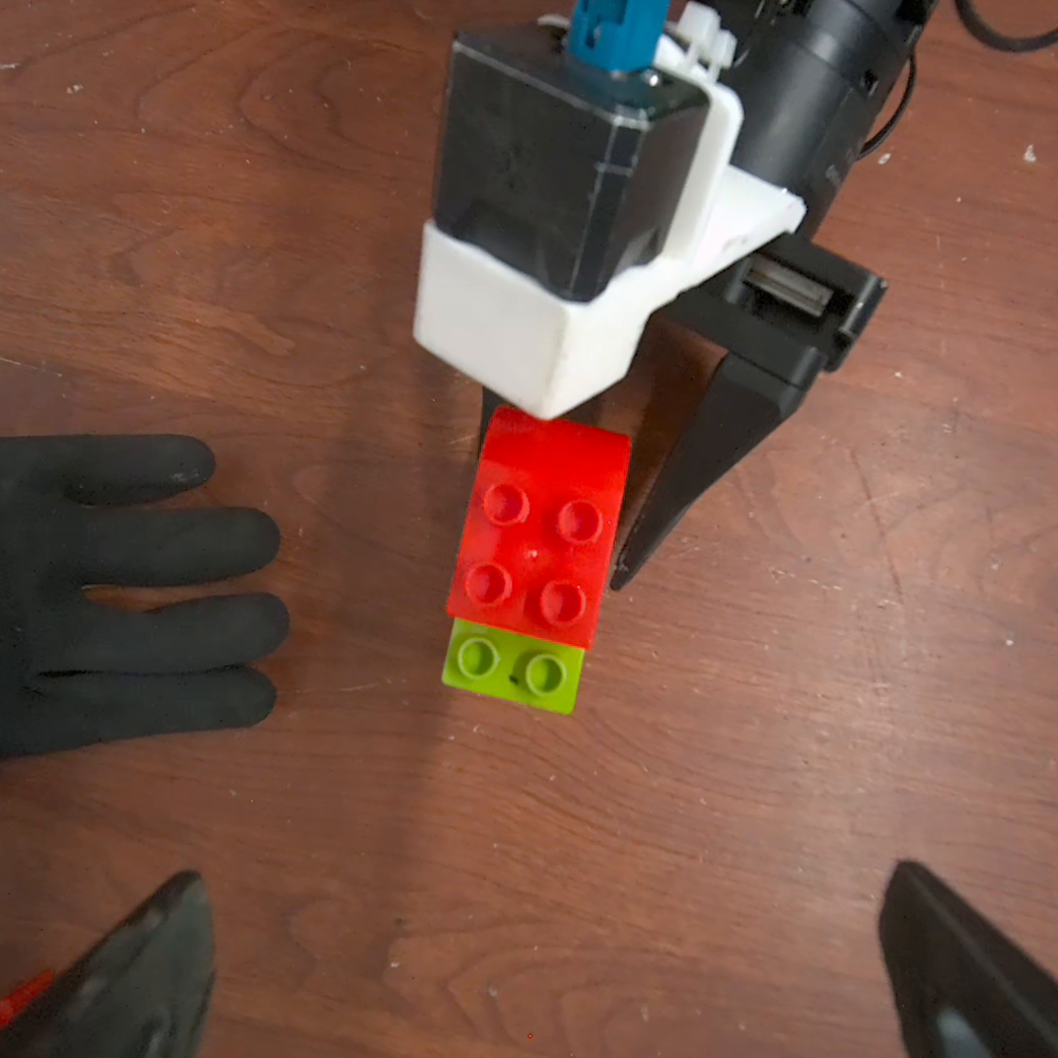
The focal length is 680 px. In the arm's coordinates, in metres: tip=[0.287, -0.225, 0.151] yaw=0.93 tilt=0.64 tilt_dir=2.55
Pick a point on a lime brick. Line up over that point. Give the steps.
Lime brick: pixel (511, 671)
Going straight down, the gripper lands at: (571, 726)
Error right in the picture ≈ -0.014 m
Error up in the picture ≈ 0.022 m
Picture right, in the arm's axes = (cos(yaw), sin(yaw)) = (cos(0.93), sin(0.93)) = (0.598, 0.802)
Picture up, in the arm's axes = (-sin(yaw), cos(yaw)) = (-0.802, 0.598)
Move = error right * picture right + error up * picture up = -0.014 * (0.598, 0.802) + 0.022 * (-0.802, 0.598) = (-0.026, 0.002) m
Target = tip + move = (0.287, -0.225) + (-0.026, 0.002) = (0.261, -0.223) m
Distance to move = sqrt((-0.026)^2 + 0.002^2) = 0.026 m
Already lined up (within 0.02 m)? 0.026 >= 0.02, so no
